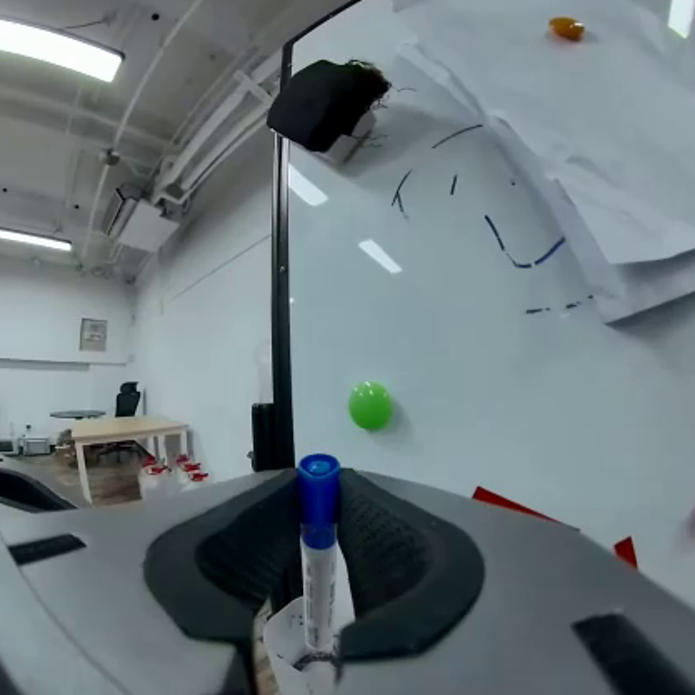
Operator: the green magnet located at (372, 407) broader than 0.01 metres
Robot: yep
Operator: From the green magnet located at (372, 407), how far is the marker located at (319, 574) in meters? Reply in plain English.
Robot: It's about 0.10 metres.
